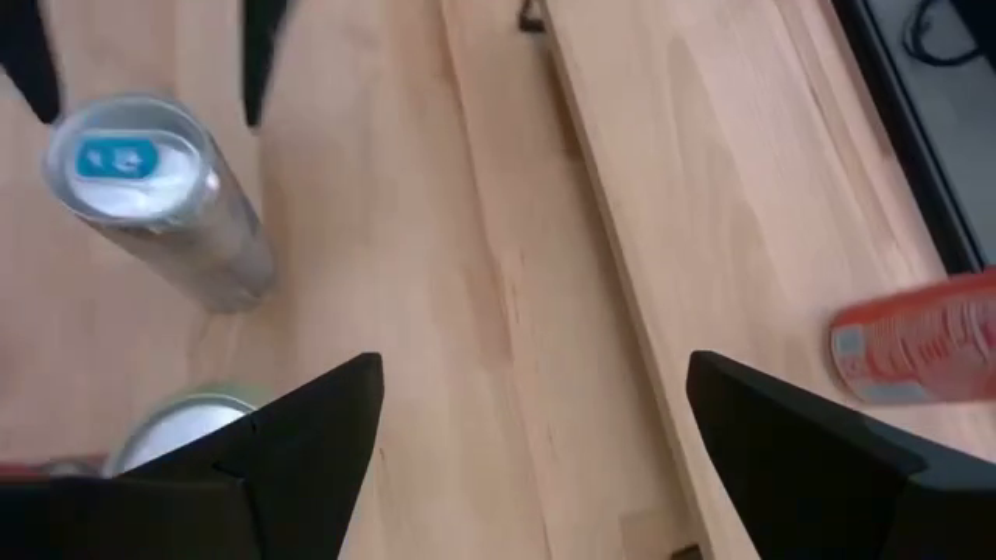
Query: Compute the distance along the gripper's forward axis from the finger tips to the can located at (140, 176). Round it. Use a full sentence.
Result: The approach-axis offset between the TCP and the can located at (140, 176) is 8 cm.
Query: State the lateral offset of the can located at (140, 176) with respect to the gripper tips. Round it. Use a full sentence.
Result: To be in line with the can located at (140, 176), the fingertips should slide 13 cm to the left.
